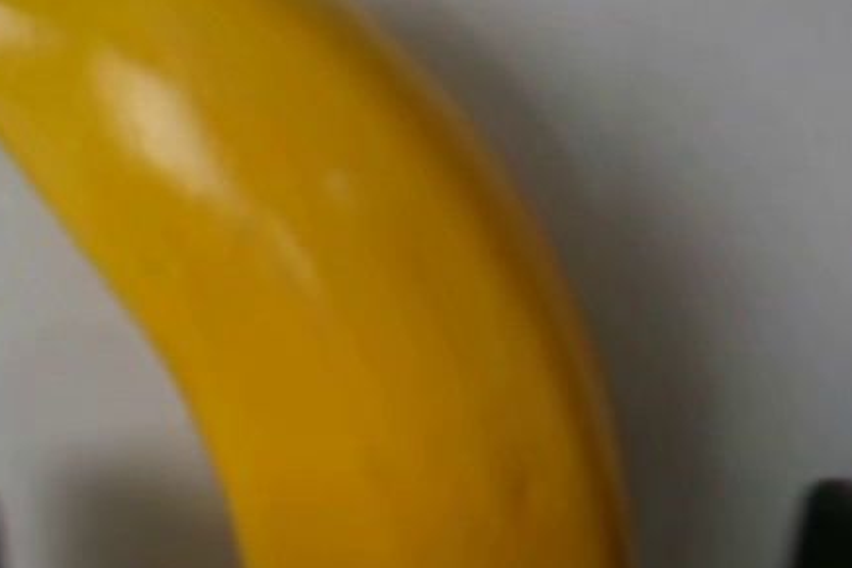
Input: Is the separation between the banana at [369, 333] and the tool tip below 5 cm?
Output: yes
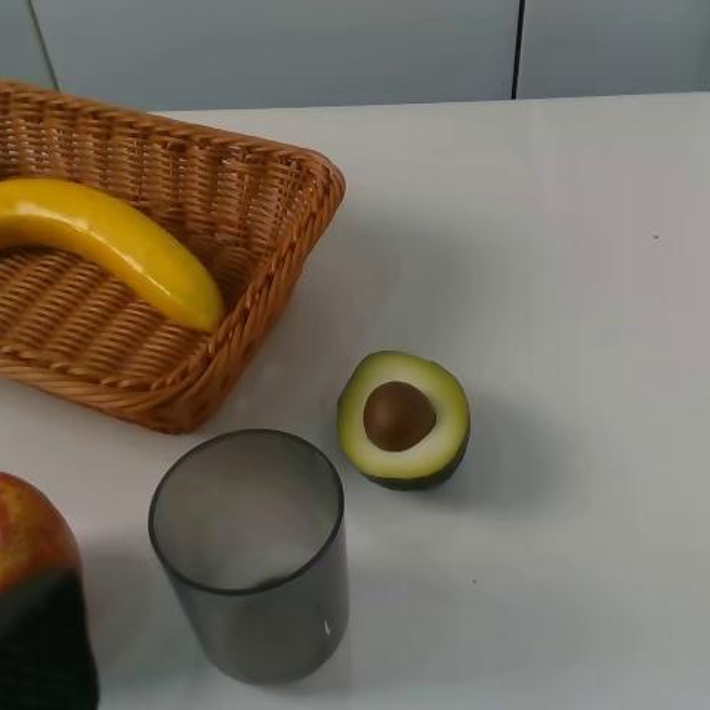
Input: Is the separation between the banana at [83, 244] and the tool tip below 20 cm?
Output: no
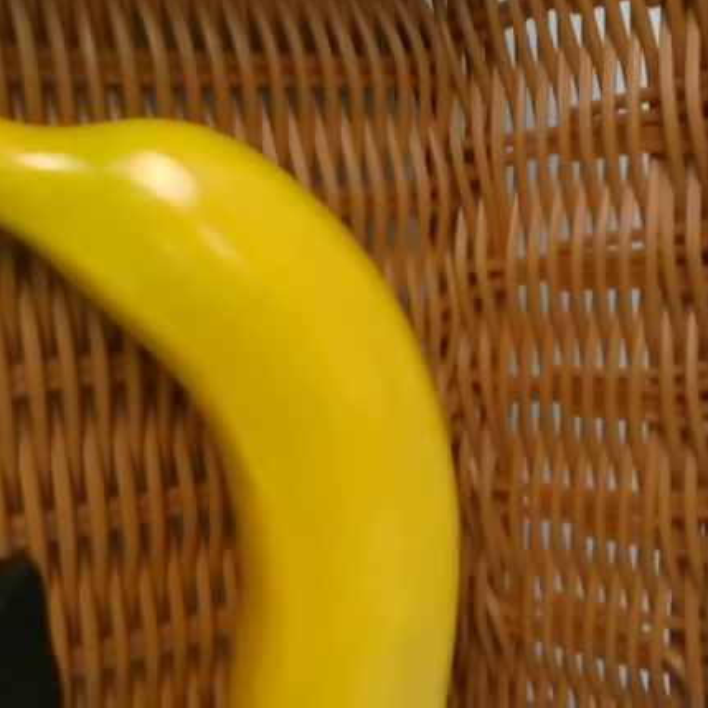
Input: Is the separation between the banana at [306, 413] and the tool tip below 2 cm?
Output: no
